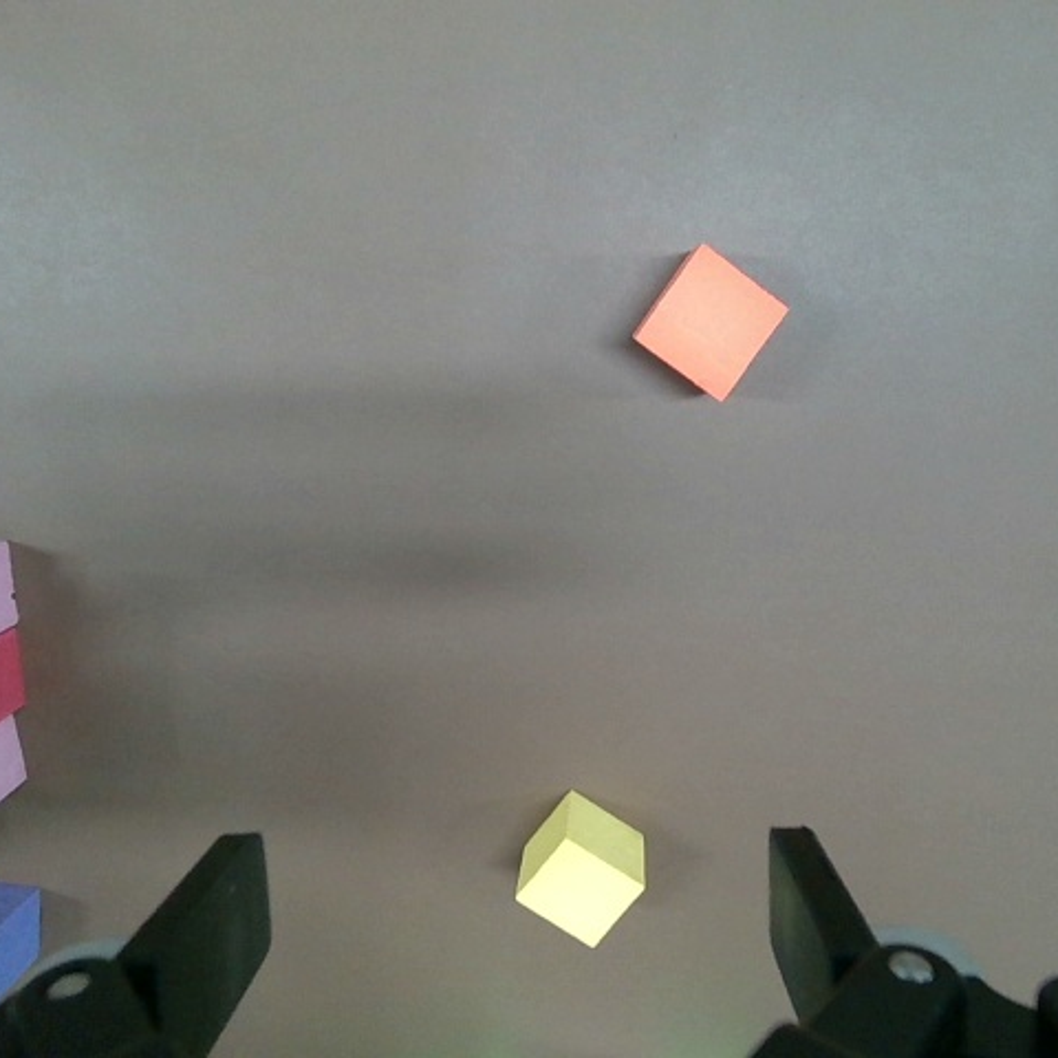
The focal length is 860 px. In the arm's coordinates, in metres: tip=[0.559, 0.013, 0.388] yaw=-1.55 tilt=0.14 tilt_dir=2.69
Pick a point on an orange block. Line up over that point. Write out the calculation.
Orange block: at (710, 320)
Going straight down, the gripper lands at: (593, 476)
Offset right in the image ~ 0.066 m
Offset up in the image ~ 0.097 m
Image right, in the arm's axes = (cos(yaw), sin(yaw)) = (cos(-1.55), sin(-1.55)) = (0.021, -1.000)
Image up, in the arm's axes = (-sin(yaw), cos(yaw)) = (1.000, 0.021)
Move = offset right * image right + offset up * image up = 0.066 * (0.021, -1.000) + 0.097 * (1.000, 0.021) = (0.098, -0.064) m
Goal = tip + move = (0.559, 0.013) + (0.098, -0.064) = (0.657, -0.051) m
Length of the move = sqrt(0.098**2 + (-0.064)**2) = 0.117 m
Lined up already (within 0.02 m)? 0.117 >= 0.02, so no
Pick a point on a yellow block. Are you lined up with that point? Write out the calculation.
Yellow block: at (583, 860)
Going straight down, the gripper lands at: (593, 476)
Offset right in the image ~ -0.005 m
Offset up in the image ~ -0.241 m
Image right, in the arm's axes = (cos(yaw), sin(yaw)) = (cos(-1.55), sin(-1.55)) = (0.021, -1.000)
Image up, in the arm's axes = (-sin(yaw), cos(yaw)) = (1.000, 0.021)
Move = offset right * image right + offset up * image up = -0.005 * (0.021, -1.000) + (-0.241) * (1.000, 0.021) = (-0.241, 0.000) m
Goal = tip + move = (0.559, 0.013) + (-0.241, 0.000) = (0.318, 0.013) m
Length of the move = sqrt((-0.241)**2 + 0.000**2) = 0.241 m
Lined up (within 0.02 m)? 0.241 >= 0.02, so no
